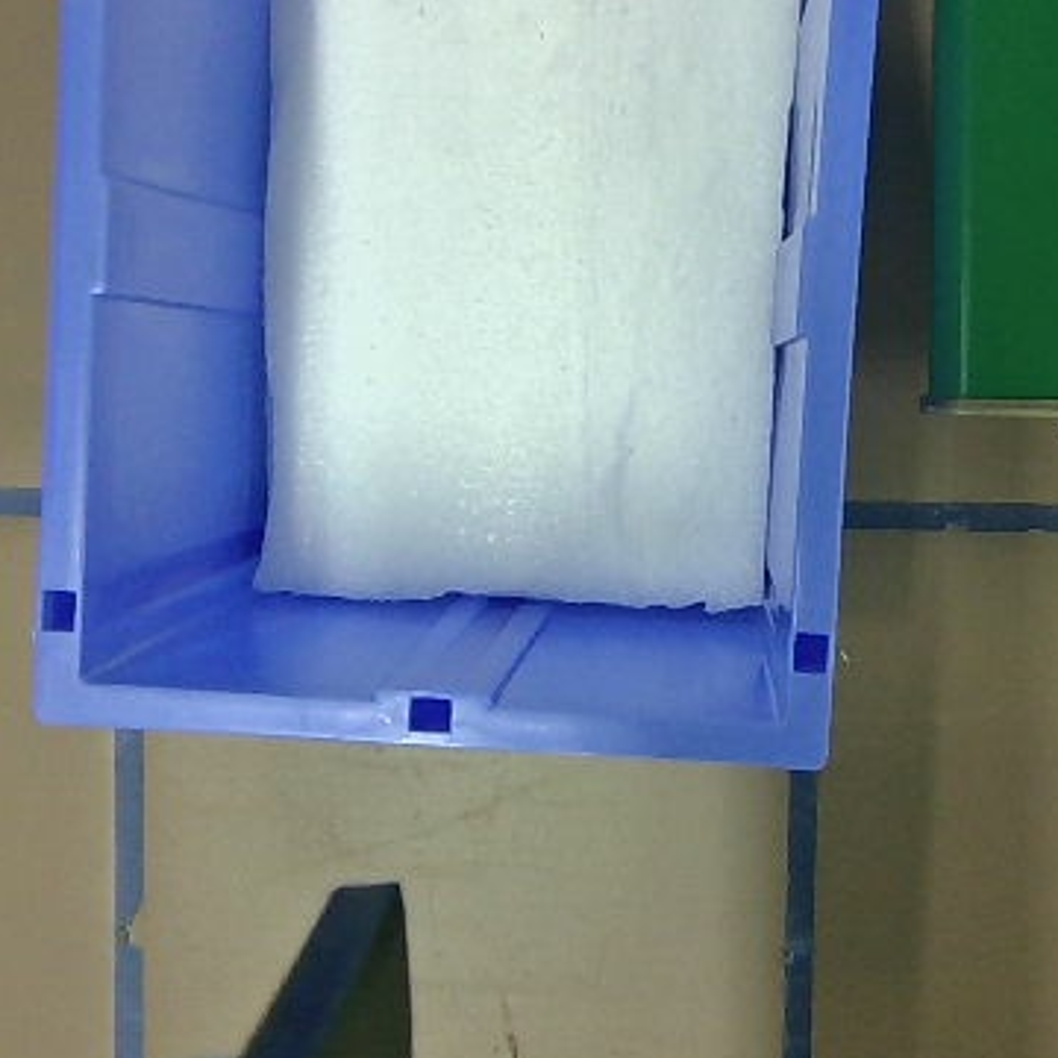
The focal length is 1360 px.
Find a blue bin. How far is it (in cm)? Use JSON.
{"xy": [160, 639], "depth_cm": 38.2}
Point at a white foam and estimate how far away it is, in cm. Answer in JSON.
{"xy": [539, 7], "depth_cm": 44.1}
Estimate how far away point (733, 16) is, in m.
0.44
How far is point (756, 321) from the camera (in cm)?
44.4
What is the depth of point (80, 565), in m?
0.34
